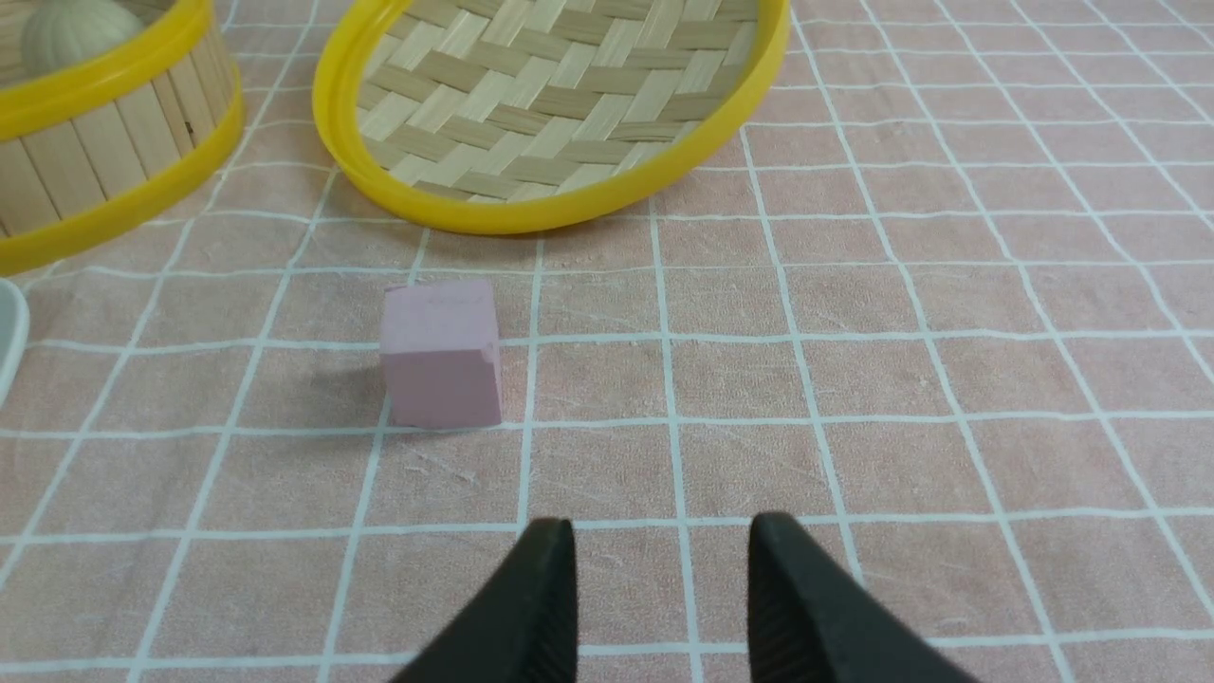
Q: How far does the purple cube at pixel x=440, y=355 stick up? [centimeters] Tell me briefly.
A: The purple cube at pixel x=440, y=355 stands 3.5 cm high.
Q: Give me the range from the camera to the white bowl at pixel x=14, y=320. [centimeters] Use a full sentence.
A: The white bowl at pixel x=14, y=320 has a depth from the camera of 28.0 cm.
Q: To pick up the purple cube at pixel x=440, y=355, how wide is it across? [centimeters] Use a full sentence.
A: To fit around the purple cube at pixel x=440, y=355, the fingers should spread 3.5 cm.
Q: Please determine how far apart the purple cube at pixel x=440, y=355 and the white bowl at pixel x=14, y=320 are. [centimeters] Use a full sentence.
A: Taking depth into account, the purple cube at pixel x=440, y=355 and the white bowl at pixel x=14, y=320 are 14.4 cm apart.
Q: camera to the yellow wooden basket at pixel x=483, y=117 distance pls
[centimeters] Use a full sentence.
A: The distance from the camera to the yellow wooden basket at pixel x=483, y=117 comes out to 40.6 cm.
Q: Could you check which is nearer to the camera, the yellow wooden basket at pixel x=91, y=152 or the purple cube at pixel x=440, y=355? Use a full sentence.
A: Weighing the yellow wooden basket at pixel x=91, y=152 against the purple cube at pixel x=440, y=355 for camera distance, the nearer is the purple cube.
